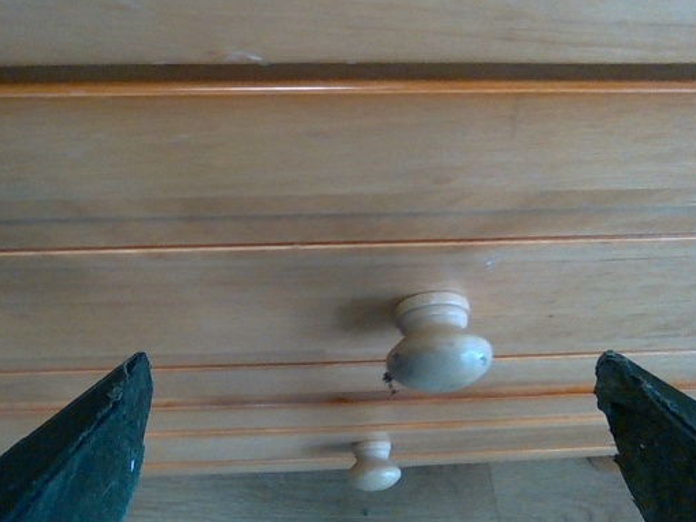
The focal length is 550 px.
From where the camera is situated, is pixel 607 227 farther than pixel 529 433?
No

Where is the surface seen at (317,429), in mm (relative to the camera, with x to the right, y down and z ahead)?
(-13, 72, 235)

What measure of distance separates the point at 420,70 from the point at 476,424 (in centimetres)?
20.0

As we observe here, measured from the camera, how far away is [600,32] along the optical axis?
6.8 cm

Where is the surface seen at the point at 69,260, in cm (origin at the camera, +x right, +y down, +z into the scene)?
(-5.5, 0.0, 10.4)

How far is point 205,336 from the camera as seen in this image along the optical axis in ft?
0.464

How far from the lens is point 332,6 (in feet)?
0.205

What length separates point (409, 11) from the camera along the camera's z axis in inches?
2.51

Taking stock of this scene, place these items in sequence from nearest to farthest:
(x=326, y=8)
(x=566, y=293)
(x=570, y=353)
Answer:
(x=326, y=8), (x=566, y=293), (x=570, y=353)

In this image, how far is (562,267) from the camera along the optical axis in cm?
12.0

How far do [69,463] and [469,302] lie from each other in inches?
3.68

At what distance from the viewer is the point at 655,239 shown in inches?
4.41

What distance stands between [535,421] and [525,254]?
15.7 cm

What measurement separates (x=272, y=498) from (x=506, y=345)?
12.82 inches

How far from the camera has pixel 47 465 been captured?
68mm

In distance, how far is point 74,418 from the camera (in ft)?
0.255

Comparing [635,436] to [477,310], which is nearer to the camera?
[635,436]

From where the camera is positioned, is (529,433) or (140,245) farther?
(529,433)

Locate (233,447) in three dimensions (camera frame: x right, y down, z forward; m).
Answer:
(-0.055, 0.088, 0.258)

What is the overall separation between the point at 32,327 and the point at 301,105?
0.097 metres

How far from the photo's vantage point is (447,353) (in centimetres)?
12.0

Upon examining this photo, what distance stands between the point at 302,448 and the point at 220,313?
0.527 ft

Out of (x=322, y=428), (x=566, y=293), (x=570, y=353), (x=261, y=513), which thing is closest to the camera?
(x=566, y=293)
